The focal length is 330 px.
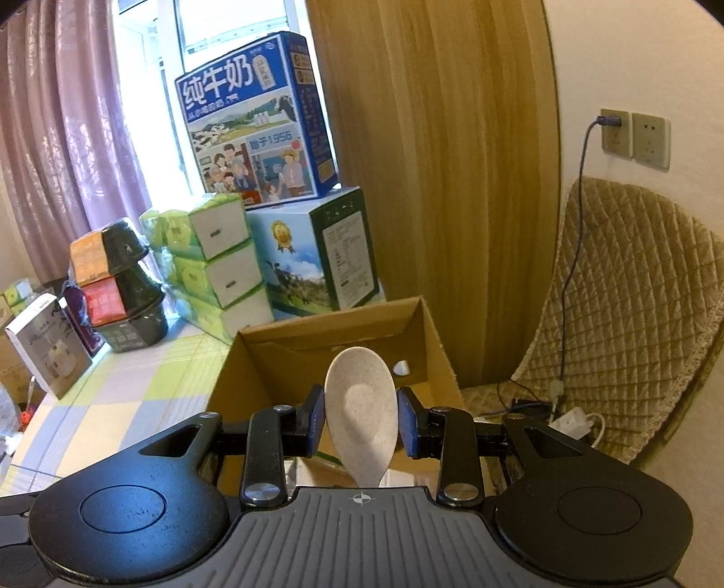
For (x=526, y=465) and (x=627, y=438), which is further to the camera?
(x=627, y=438)

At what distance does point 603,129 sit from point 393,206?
1.504 ft

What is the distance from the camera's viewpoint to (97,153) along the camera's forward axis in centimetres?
109.1

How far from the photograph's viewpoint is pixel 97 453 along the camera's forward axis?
1.252ft

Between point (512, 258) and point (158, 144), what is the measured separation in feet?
9.37

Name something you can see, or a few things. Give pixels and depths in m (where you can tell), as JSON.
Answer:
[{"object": "blue milk carton", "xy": [258, 122], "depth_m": 0.445}, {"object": "open cardboard box", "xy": [435, 348]}, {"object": "pale speckled spoon", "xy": [361, 414], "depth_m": 0.140}]

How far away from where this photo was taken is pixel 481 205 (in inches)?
25.89

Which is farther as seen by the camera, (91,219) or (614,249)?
(91,219)

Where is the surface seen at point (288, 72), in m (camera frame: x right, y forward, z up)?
(-0.104, 0.389, 0.344)

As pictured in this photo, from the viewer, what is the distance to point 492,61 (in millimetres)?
493

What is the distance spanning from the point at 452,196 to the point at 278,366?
0.48m

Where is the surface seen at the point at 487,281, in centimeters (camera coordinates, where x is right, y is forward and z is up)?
(29.6, 75.7, 7.5)

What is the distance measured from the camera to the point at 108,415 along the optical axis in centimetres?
45.4

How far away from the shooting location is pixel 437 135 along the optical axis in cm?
57.1

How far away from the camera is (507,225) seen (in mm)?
689

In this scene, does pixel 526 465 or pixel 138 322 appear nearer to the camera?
pixel 526 465

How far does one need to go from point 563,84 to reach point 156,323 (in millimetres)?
991

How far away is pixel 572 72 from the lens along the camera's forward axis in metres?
0.46
